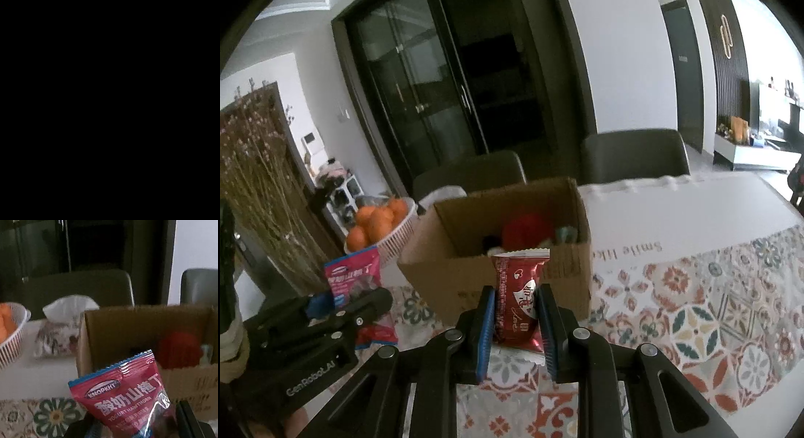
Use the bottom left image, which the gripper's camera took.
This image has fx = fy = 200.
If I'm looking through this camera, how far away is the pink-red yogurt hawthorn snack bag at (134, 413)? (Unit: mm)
Around 91 millimeters
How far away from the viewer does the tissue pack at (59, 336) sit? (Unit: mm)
Around 449 millimeters
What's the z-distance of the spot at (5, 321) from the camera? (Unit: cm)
Around 50.9 centimeters
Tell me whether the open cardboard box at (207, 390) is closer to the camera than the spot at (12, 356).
Yep
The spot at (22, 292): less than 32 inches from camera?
Yep
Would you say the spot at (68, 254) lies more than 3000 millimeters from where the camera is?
Nope
